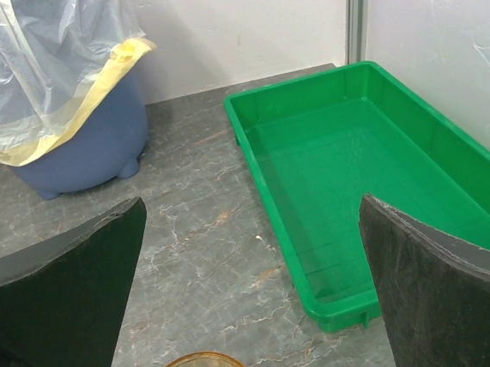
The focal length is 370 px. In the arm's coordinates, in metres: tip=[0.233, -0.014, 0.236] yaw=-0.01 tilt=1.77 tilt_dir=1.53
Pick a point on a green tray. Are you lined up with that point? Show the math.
Green tray: pixel (342, 137)
Spot straight below the gripper: below the image
Error right in the image ≈ 0.098 m
Error up in the image ≈ 0.337 m
Image right, in the arm's axes = (cos(yaw), sin(yaw)) = (cos(-0.01), sin(-0.01)) = (1.000, -0.010)
Image up, in the arm's axes = (-sin(yaw), cos(yaw)) = (0.010, 1.000)
Move = error right × image right + error up × image up = 0.098 × (1.000, -0.010) + 0.337 × (0.010, 1.000) = (0.101, 0.336) m
New position = tip + move = (0.233, -0.014) + (0.101, 0.336) = (0.334, 0.322) m
Length of the move = √(0.101² + 0.336²) = 0.351 m
Lined up (within 0.02 m)? 0.351 ≥ 0.02, so no
